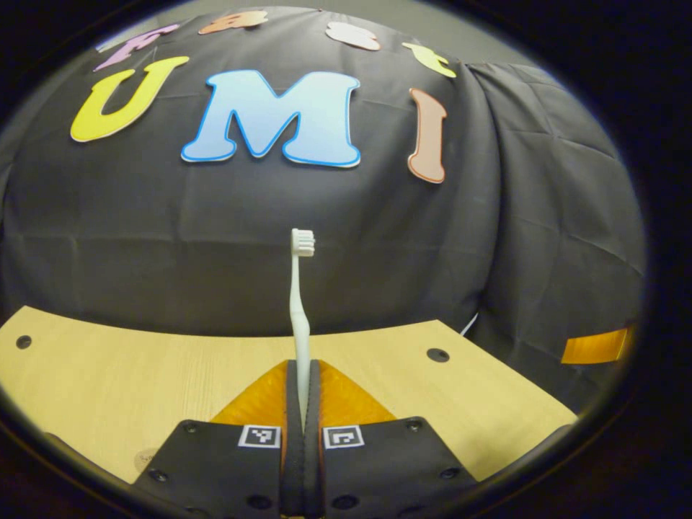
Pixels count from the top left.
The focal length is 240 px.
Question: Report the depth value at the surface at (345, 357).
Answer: around 44.9 cm

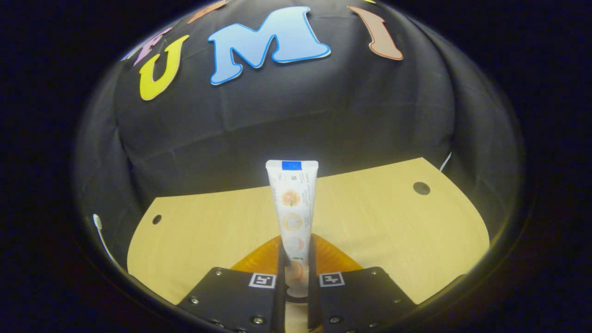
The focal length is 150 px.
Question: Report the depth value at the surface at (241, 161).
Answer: around 45.5 cm

